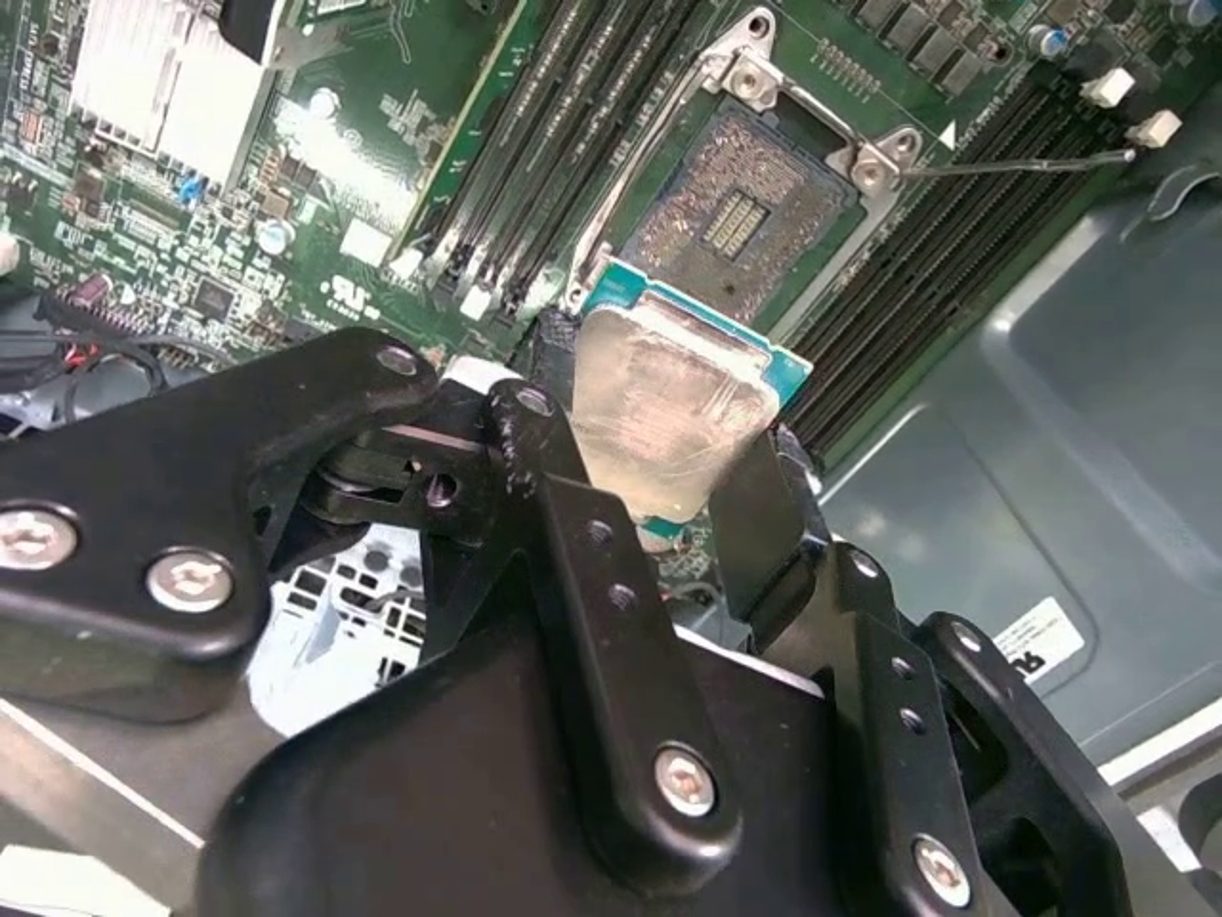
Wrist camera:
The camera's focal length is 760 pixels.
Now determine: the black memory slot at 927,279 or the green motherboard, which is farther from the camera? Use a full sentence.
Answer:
Of the pair the black memory slot at 927,279 and the green motherboard, the one farther out is the black memory slot.
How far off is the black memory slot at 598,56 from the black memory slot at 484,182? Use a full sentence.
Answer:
Measured point to point, the black memory slot at 484,182 and the black memory slot at 598,56 are 48 mm apart.
